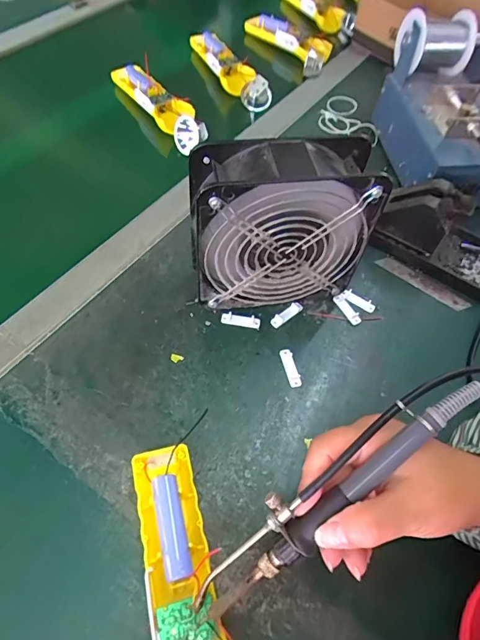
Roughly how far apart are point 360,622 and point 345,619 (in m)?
0.011

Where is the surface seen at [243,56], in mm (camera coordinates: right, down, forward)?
(8, -650, 1035)

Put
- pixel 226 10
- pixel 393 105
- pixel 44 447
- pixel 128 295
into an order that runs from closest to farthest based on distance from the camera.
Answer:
1. pixel 44 447
2. pixel 128 295
3. pixel 393 105
4. pixel 226 10

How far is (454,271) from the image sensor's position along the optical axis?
0.453 meters

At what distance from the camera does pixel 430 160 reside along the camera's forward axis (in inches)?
18.41

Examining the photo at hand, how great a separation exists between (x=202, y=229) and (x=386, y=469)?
0.205 metres

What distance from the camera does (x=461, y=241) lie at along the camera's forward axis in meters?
0.477

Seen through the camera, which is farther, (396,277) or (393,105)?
(393,105)

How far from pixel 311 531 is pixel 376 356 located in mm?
206

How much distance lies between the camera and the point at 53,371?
1.196ft

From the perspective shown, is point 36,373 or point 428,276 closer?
point 36,373

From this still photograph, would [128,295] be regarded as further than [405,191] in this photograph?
No

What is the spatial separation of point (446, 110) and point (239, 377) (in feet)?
1.342

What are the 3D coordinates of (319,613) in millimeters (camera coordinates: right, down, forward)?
(54, 199, 286)

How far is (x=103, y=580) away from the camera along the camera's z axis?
0.943ft

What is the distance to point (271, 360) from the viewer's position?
0.388 meters

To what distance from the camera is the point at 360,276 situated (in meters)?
0.456

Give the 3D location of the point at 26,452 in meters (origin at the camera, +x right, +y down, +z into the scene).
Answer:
(-0.165, 0.103, 0.327)

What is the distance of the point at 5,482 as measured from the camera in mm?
315

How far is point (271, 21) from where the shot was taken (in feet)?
2.371

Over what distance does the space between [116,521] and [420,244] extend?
1.282ft

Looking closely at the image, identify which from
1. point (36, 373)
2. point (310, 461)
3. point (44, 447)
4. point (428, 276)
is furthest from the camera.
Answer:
point (428, 276)

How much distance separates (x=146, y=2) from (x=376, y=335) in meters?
0.983
